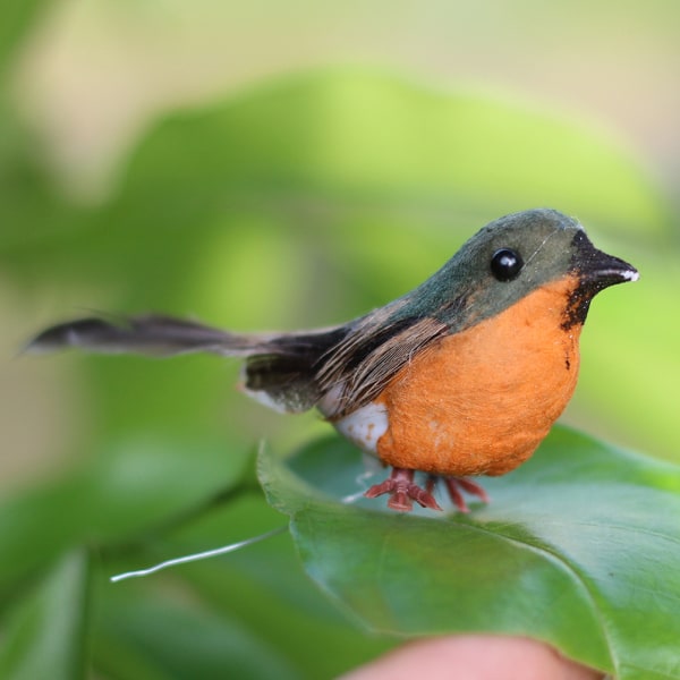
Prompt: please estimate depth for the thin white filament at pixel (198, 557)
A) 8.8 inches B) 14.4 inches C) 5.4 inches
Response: A) 8.8 inches

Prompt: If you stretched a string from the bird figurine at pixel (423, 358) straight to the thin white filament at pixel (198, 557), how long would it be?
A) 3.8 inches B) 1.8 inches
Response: B) 1.8 inches

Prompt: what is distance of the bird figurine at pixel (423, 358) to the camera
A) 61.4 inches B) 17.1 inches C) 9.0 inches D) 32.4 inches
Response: C) 9.0 inches

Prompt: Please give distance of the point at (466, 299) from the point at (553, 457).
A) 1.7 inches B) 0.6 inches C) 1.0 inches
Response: A) 1.7 inches

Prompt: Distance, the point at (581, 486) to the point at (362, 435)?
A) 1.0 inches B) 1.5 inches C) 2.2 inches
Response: B) 1.5 inches

